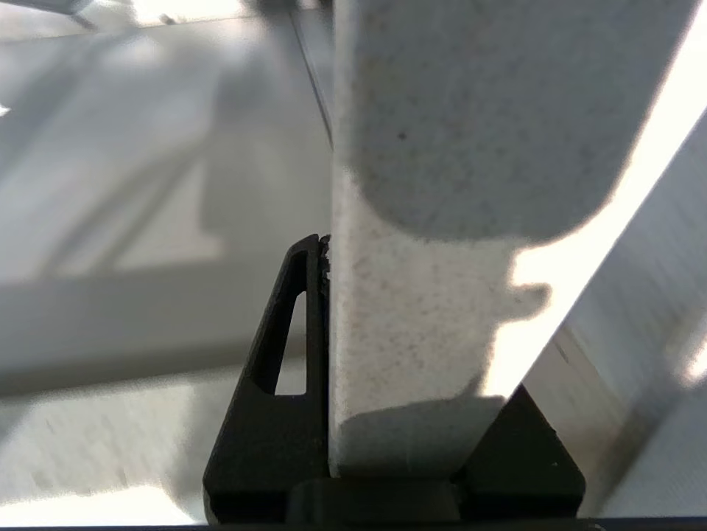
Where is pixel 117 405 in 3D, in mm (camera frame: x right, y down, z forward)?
(-77, 46, 148)

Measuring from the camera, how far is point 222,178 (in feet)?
0.993

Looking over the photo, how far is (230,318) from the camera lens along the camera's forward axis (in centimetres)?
20.7

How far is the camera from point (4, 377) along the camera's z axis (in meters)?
0.179

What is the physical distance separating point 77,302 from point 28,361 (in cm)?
3.7

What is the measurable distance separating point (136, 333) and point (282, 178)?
0.140 meters

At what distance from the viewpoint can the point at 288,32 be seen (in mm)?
587

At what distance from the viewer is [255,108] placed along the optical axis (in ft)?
1.296

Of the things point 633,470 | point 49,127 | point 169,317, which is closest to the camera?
point 633,470

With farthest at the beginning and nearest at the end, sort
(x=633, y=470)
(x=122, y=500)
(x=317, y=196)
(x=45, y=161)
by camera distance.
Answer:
1. (x=45, y=161)
2. (x=317, y=196)
3. (x=633, y=470)
4. (x=122, y=500)

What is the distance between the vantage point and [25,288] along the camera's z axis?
0.223 m

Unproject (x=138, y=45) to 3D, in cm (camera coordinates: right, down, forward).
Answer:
(-27.6, -28.3, 58.6)

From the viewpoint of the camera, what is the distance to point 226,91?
1.416 feet

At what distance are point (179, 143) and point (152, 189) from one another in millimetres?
68

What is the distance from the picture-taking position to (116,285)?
224mm

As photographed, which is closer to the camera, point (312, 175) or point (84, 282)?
point (84, 282)

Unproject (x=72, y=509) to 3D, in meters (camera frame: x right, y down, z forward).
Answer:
(-0.079, 0.069, 0.126)

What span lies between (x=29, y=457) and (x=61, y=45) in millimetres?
669

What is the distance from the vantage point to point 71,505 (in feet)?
0.416

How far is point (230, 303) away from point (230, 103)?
10.04 inches

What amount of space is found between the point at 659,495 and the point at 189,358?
0.563 ft

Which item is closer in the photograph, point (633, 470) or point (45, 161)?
point (633, 470)
